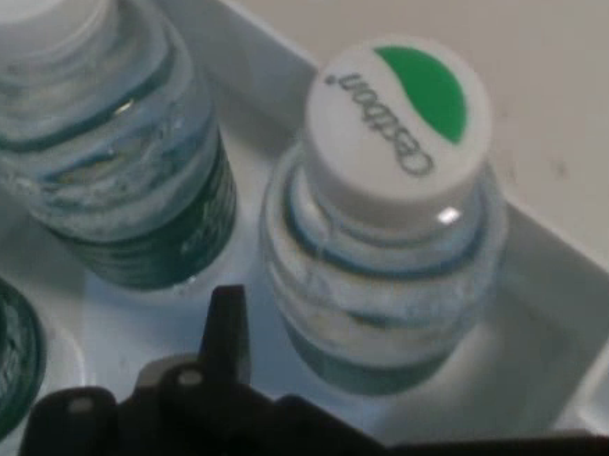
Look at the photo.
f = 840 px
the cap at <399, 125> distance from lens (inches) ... 6
